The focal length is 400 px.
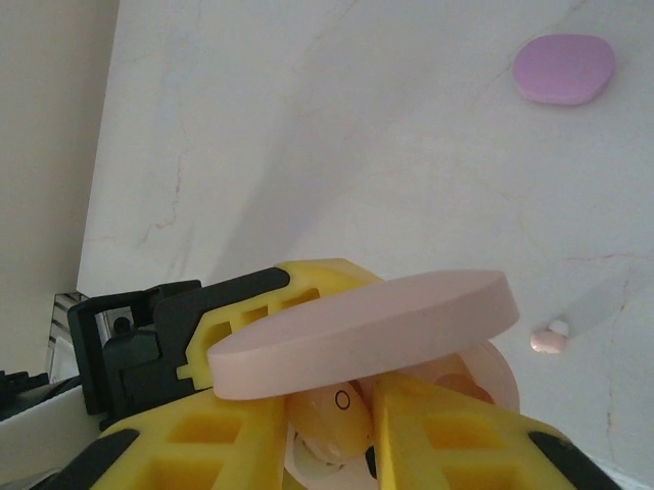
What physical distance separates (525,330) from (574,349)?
0.033 m

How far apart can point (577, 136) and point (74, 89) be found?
666mm

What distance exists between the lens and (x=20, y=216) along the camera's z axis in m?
0.583

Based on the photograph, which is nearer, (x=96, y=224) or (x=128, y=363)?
(x=128, y=363)

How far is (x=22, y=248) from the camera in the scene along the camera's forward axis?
59.5cm

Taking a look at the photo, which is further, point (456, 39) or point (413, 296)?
point (456, 39)

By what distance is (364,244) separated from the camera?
36.3 cm

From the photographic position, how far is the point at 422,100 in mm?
337

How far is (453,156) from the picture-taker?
12.69 inches

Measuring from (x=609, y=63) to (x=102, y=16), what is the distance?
26.74 inches

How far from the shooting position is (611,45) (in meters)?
0.268

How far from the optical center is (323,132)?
15.28 inches

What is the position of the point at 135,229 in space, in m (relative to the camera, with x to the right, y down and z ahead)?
(-0.258, -0.022, 0.544)

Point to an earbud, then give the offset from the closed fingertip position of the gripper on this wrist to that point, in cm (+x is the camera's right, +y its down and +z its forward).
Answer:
[325, 409], offset (-0.1, 0.2, -0.7)

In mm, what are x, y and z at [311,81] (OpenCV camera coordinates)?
(-14, -163, 397)

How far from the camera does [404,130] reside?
0.345 m

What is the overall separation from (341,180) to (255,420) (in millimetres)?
323

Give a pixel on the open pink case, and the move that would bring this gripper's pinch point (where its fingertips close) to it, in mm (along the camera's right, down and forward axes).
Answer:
[358, 331], offset (4, -20, -30)

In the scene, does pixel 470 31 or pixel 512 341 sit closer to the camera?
pixel 512 341
